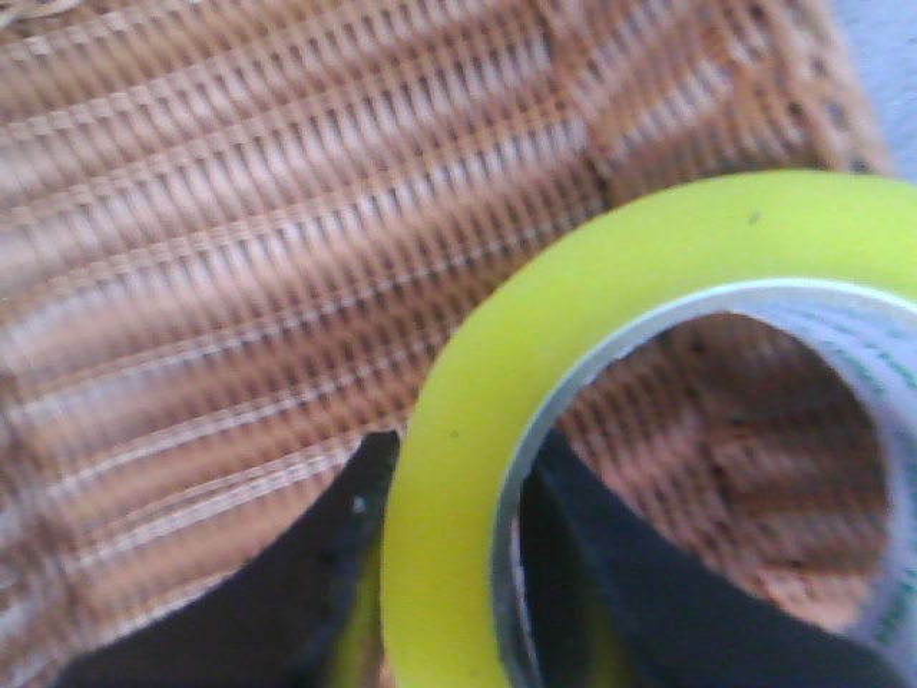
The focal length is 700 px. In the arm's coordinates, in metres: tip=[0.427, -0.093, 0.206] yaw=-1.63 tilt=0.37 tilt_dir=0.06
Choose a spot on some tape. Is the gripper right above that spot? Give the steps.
Tape: pixel (804, 251)
Spot straight below the gripper: (456, 516)
Gap right in the picture ~ 0.045 m
Gap up in the picture ~ 0.043 m
Picture right, in the arm's axes = (cos(yaw), sin(yaw)) = (cos(-1.63), sin(-1.63)) = (-0.059, -0.998)
Picture up, in the arm's axes = (-sin(yaw), cos(yaw)) = (0.998, -0.059)
Move = gap right * picture right + gap up * picture up = 0.045 * (-0.059, -0.998) + 0.043 * (0.998, -0.059) = (0.040, -0.047) m
Target = tip + move = (0.427, -0.093) + (0.040, -0.047) = (0.467, -0.140) m
Length of the move = sqrt(0.040**2 + (-0.047)**2) = 0.062 m
Lined up (within 0.02 m)? 0.062 >= 0.02, so no
